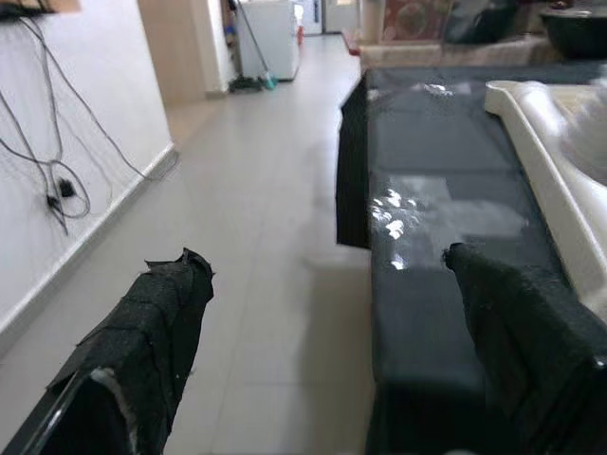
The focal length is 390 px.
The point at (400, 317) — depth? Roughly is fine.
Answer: approximately 0.23 m
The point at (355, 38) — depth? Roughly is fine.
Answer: approximately 1.26 m
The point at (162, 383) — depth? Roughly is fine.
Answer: approximately 0.07 m
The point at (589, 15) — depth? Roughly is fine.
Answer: approximately 0.83 m
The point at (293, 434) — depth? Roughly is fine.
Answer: approximately 0.88 m
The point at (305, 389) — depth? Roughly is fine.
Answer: approximately 0.97 m
